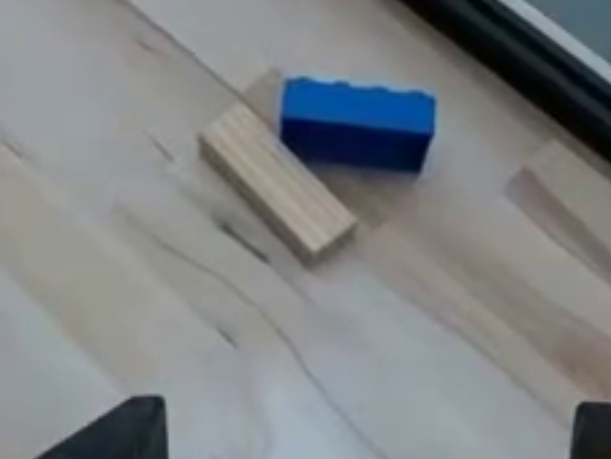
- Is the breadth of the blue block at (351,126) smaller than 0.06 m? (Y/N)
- Y
